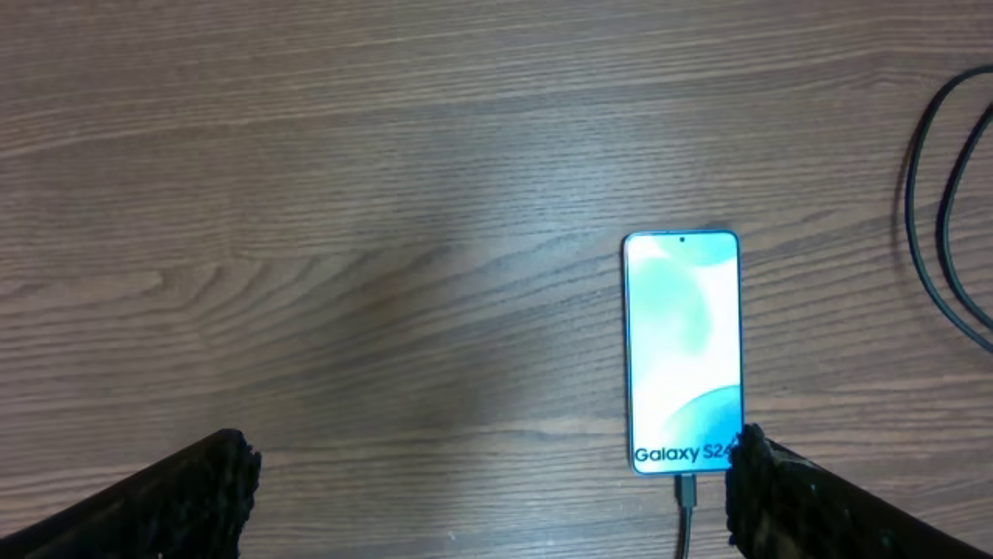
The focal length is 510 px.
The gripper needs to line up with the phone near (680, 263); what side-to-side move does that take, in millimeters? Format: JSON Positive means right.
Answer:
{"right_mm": 118}
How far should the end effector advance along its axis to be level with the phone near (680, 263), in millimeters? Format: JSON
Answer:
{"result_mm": 226}
